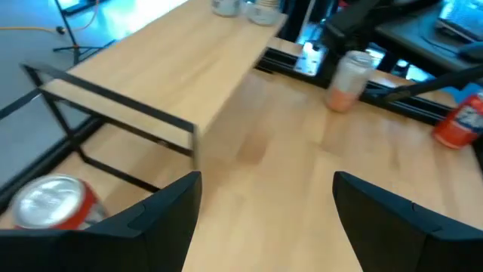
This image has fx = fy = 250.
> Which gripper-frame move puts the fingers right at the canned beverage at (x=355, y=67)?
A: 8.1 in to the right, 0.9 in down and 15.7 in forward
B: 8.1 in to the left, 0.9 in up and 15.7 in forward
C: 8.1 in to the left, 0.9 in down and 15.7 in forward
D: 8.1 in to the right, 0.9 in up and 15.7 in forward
D
